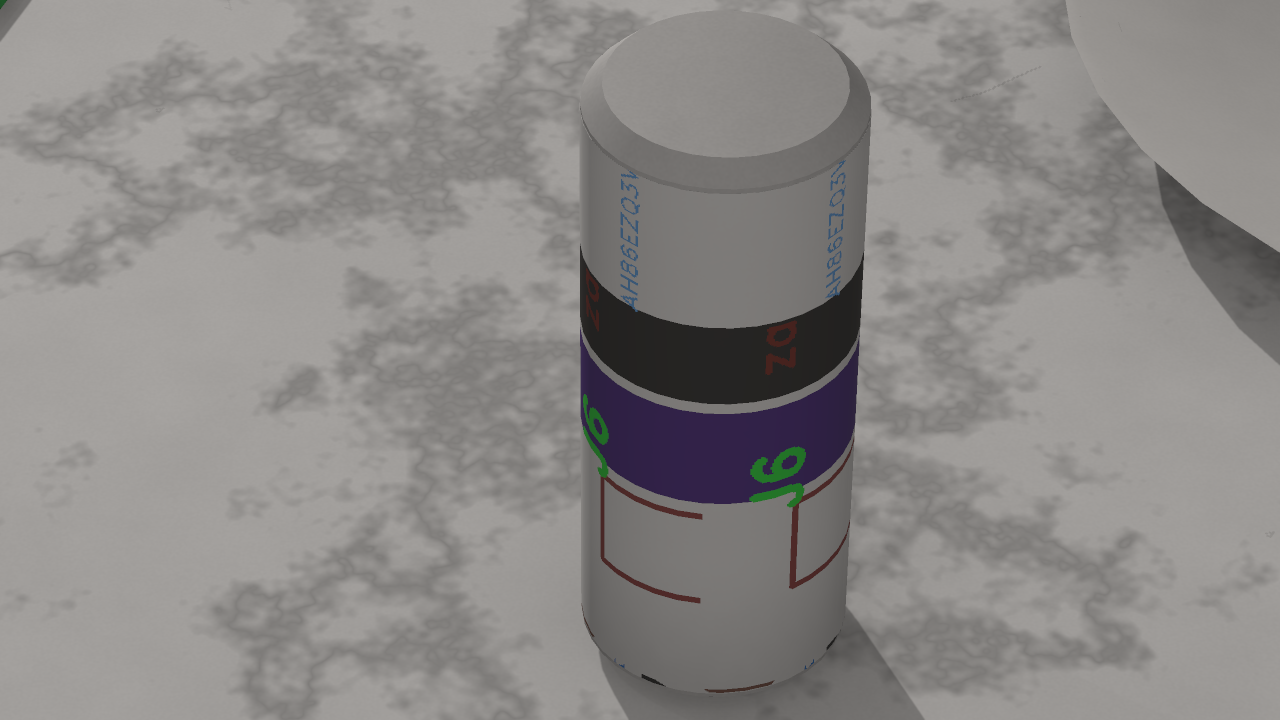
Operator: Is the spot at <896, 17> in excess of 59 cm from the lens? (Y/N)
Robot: Y
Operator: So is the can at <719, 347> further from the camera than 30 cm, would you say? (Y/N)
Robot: Y
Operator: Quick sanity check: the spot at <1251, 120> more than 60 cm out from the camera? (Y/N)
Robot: Y
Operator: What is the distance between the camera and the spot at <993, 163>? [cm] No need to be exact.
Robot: 96
